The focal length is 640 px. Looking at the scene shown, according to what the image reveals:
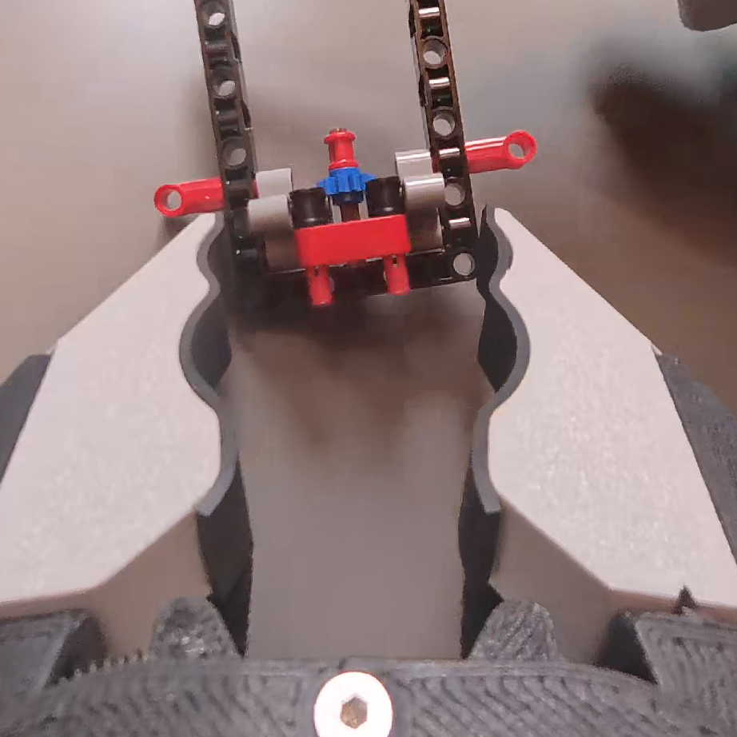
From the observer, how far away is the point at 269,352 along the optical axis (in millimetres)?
154

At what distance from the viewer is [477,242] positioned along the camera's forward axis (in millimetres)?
142

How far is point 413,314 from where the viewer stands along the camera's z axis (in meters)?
0.166

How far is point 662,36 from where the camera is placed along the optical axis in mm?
204

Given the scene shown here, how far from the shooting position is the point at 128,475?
0.076 m

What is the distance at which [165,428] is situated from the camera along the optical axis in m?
0.081

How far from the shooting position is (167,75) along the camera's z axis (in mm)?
155

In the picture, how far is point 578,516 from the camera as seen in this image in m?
0.073

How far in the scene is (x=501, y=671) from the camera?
0.192 ft
